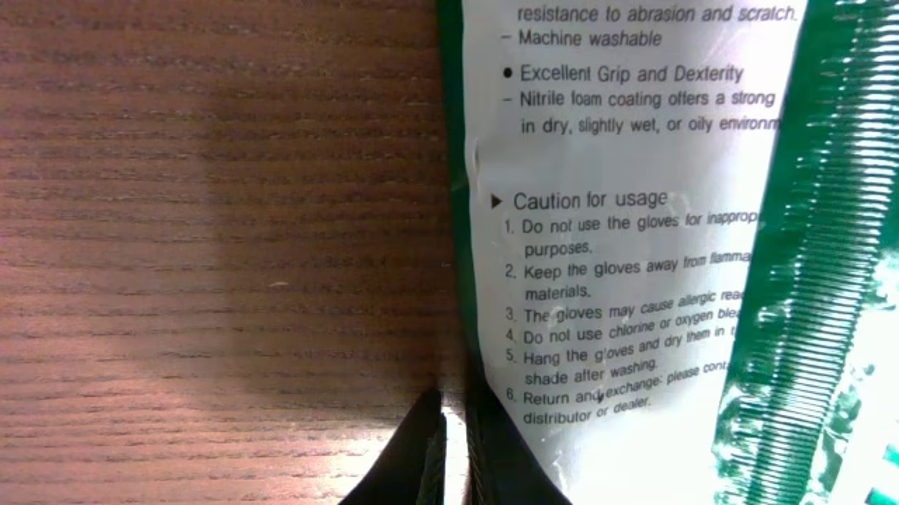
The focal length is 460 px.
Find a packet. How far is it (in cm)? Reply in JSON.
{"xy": [615, 96], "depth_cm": 7.5}
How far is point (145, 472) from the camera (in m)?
0.094
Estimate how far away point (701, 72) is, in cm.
7.5
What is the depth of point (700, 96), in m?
0.077
